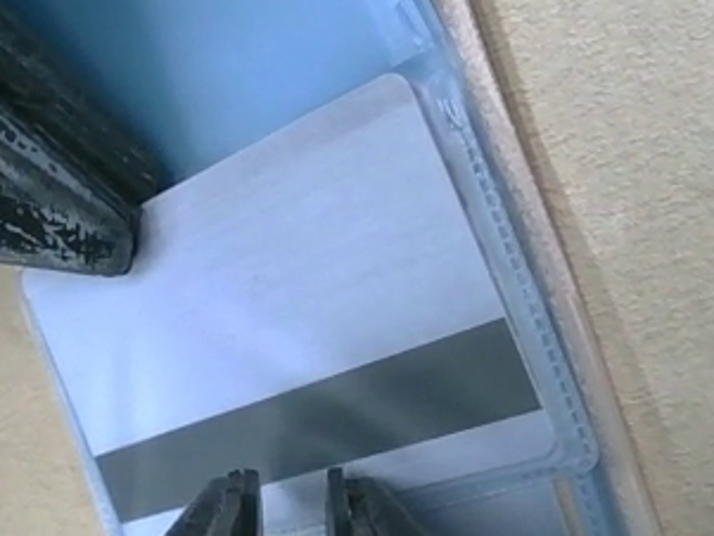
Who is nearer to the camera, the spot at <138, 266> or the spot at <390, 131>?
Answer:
the spot at <390, 131>
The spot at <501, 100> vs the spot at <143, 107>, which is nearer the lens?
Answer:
the spot at <501, 100>
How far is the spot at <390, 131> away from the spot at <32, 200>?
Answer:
~2.1 inches
